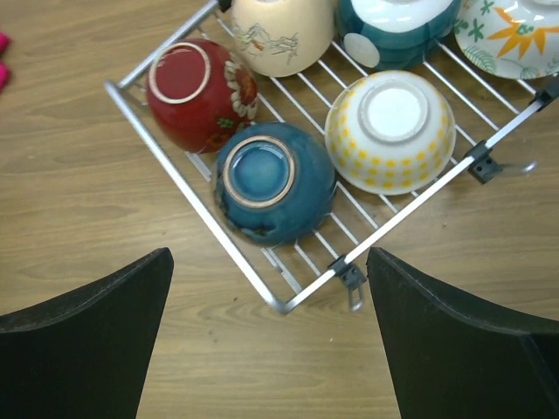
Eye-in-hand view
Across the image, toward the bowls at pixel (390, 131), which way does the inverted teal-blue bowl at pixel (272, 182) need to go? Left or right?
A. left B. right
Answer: B. right
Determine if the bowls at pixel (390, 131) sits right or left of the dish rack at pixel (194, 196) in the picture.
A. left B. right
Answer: B. right
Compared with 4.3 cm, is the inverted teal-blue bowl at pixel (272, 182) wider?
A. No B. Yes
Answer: B. Yes
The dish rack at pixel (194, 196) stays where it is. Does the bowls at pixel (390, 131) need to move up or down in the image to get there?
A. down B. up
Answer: A. down
